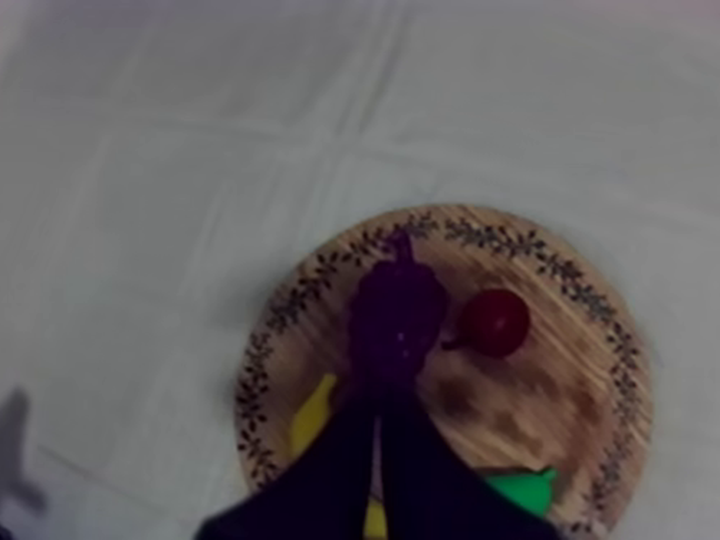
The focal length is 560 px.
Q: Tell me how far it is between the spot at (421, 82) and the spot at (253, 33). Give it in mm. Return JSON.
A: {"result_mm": 174}
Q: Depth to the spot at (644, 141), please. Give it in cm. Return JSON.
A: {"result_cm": 41.8}
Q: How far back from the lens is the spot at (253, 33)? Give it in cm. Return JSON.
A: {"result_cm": 49.8}
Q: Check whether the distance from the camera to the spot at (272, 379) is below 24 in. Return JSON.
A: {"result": true}
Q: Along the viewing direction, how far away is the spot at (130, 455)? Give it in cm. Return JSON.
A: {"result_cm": 41.5}
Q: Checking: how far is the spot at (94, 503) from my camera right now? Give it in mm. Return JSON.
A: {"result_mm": 408}
